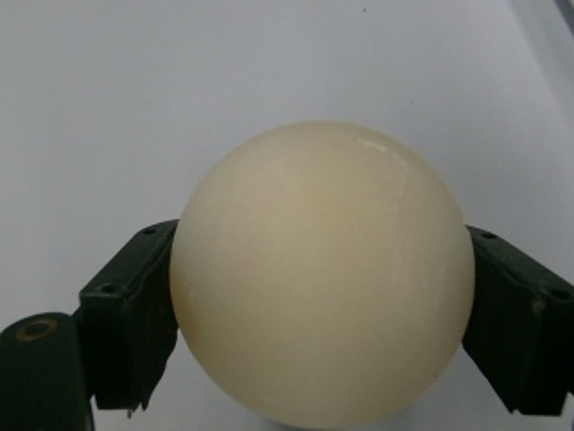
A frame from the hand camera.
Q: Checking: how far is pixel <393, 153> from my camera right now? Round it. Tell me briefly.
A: Pixel <393, 153> lies at roughly 7 centimeters from the camera.
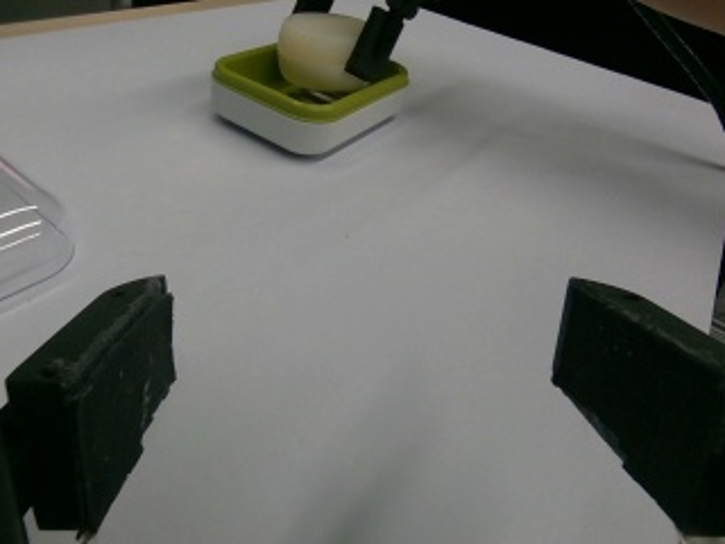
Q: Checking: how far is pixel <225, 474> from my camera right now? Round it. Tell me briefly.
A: Pixel <225, 474> lies at roughly 15 centimeters from the camera.
